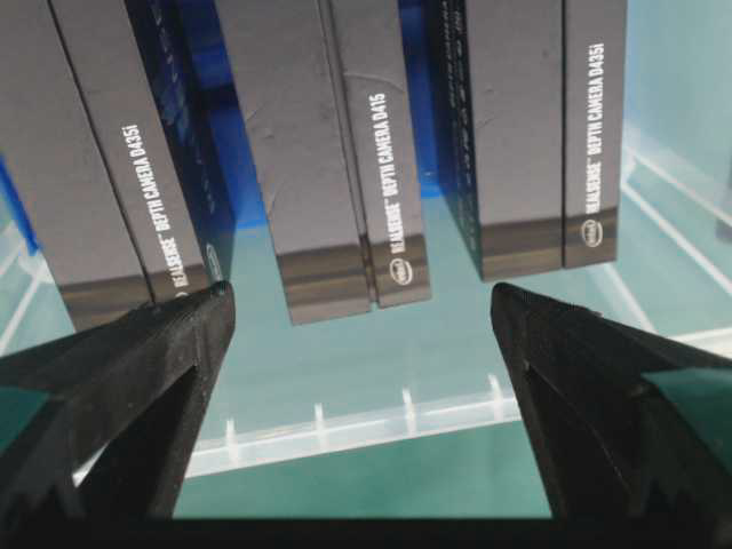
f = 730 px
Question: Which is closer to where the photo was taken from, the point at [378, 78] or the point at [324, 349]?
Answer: point at [378, 78]

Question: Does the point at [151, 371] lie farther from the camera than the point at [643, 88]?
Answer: No

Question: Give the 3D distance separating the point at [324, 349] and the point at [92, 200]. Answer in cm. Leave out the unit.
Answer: 10.2

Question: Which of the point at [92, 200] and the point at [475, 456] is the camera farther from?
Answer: point at [475, 456]

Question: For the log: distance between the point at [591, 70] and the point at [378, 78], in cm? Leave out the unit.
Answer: 7.1

